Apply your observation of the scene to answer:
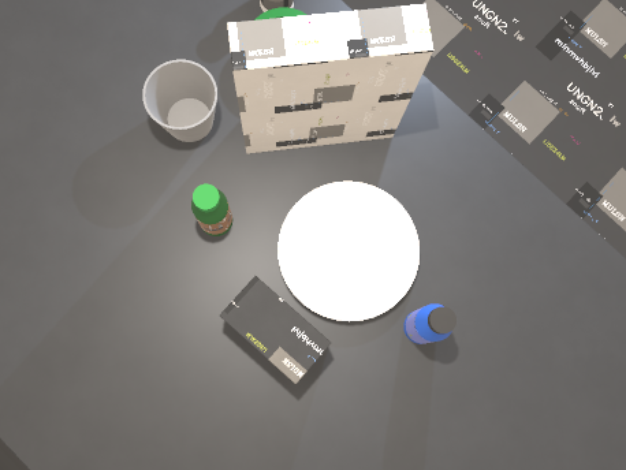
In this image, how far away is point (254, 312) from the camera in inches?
31.51

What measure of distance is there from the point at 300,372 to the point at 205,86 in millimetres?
380

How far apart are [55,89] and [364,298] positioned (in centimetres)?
49.8

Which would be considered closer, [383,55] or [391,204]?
[383,55]

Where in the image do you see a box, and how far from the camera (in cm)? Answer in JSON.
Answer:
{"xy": [275, 329], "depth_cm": 79.7}

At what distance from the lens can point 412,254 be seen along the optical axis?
88.0 centimetres

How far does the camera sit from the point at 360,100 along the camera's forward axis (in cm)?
78.1

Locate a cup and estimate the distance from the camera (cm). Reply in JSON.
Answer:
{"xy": [182, 99], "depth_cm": 92.1}

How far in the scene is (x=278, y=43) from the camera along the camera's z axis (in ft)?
2.194

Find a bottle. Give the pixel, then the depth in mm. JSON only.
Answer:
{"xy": [212, 209], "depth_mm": 780}

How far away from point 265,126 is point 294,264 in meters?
0.180

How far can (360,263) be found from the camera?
0.890 m

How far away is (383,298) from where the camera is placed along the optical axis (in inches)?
34.28

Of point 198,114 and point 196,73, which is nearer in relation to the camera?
point 196,73

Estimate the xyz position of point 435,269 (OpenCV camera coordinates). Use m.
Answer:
(0.161, 0.046, 0.896)

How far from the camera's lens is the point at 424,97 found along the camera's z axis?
94.2 cm

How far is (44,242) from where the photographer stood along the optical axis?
2.890 ft

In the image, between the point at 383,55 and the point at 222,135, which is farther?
the point at 222,135

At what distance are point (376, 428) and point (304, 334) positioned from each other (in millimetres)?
165

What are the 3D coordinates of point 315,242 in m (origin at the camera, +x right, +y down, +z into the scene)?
(0.003, 0.010, 0.892)
